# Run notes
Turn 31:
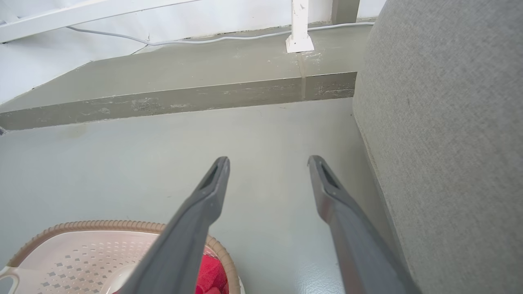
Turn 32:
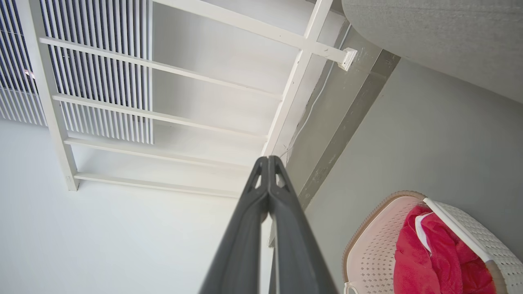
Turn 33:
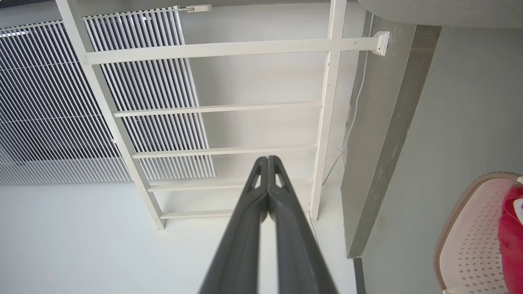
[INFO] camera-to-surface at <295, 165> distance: 45 inches
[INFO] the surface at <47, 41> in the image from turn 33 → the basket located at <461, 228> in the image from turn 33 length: 56 inches
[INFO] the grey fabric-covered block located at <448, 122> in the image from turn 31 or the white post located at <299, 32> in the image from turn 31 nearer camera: the grey fabric-covered block
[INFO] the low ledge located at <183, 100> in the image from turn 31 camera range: 21 inches
